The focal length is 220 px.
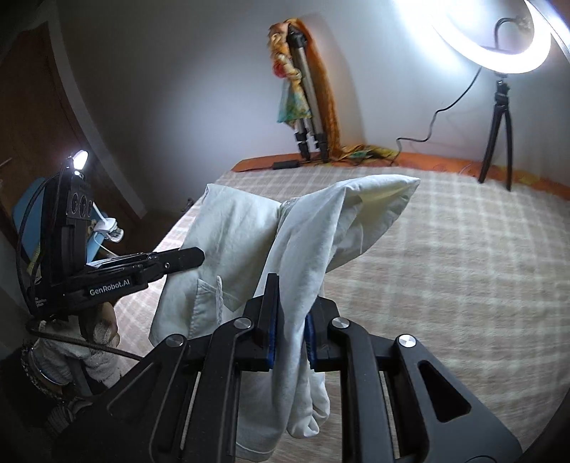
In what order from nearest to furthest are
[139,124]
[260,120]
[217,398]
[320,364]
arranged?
[217,398]
[320,364]
[260,120]
[139,124]

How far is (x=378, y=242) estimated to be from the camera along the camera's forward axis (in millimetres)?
317

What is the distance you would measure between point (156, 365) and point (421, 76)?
495 mm

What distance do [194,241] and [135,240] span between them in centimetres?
133.1

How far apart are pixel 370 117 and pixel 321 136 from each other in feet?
0.390

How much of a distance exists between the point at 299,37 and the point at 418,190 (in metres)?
0.361

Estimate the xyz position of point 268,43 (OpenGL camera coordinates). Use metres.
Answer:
(-0.033, 0.339, -0.306)

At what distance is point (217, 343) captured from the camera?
65mm

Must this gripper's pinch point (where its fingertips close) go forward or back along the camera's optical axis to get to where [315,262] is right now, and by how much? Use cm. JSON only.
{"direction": "back", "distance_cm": 2.9}

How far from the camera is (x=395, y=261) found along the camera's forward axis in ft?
0.943

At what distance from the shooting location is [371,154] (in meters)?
0.440

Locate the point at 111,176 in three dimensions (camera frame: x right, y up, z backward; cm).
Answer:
(-122.7, 33.8, -114.9)

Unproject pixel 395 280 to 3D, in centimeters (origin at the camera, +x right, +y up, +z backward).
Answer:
(15.2, -7.7, -27.0)

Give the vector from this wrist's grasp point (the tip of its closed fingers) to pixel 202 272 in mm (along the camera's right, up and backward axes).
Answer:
(-81, -9, -65)

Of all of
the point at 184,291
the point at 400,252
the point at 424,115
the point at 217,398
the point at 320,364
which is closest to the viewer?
the point at 217,398

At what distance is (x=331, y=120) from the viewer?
0.417 metres

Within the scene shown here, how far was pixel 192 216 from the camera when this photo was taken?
1.745ft

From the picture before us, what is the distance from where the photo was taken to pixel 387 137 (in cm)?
42.8

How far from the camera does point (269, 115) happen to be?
20.50 inches

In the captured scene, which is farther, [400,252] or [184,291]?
[400,252]

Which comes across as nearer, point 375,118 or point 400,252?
point 400,252

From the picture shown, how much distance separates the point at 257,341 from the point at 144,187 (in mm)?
1566

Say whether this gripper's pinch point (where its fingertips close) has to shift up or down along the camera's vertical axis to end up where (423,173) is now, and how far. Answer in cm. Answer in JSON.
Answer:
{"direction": "up", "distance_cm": 14.0}

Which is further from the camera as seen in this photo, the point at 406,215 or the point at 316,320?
the point at 406,215

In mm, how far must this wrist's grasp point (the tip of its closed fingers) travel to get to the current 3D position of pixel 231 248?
93

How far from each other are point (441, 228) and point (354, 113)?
0.985 ft

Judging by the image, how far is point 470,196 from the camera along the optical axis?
0.301 m
